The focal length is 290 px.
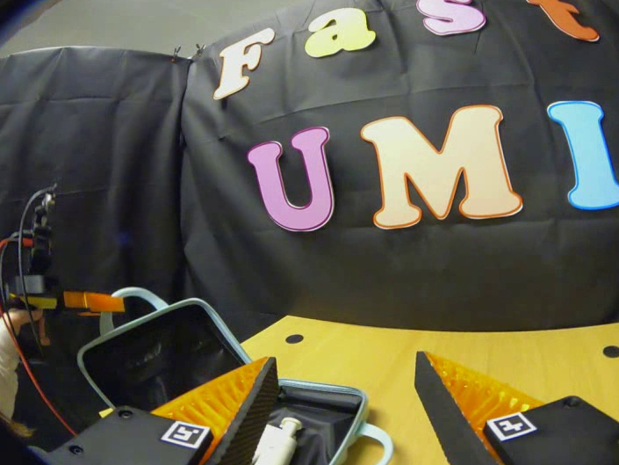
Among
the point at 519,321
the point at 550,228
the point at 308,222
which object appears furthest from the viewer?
the point at 308,222

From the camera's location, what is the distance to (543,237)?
0.513 metres

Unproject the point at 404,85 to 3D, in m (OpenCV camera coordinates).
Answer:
(0.258, -0.487, 0.679)

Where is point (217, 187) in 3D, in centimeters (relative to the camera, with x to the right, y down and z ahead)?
(-36.0, -19.6, 104.0)

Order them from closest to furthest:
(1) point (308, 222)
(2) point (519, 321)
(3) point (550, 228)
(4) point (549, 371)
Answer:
1. (4) point (549, 371)
2. (3) point (550, 228)
3. (2) point (519, 321)
4. (1) point (308, 222)

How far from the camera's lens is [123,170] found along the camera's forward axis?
0.897m

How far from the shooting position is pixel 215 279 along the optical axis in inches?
43.29

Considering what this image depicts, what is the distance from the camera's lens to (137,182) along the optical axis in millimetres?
951

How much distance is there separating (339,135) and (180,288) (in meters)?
0.905

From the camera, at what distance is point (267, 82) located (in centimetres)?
92.6

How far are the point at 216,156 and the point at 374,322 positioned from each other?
2.952ft

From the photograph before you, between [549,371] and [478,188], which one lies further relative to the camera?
[478,188]

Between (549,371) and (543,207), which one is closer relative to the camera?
(549,371)

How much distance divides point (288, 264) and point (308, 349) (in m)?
0.319

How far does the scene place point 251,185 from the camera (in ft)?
3.158

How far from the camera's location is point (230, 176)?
3.323ft

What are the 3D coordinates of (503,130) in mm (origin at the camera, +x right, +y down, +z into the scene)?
(481, -304, 547)

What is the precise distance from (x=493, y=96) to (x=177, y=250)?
49.59 inches

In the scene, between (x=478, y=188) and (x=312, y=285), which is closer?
(x=478, y=188)

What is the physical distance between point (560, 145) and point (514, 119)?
0.480ft

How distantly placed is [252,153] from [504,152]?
78.4 centimetres

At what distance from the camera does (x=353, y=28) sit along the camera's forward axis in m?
0.757

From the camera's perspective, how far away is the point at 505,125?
0.542 m
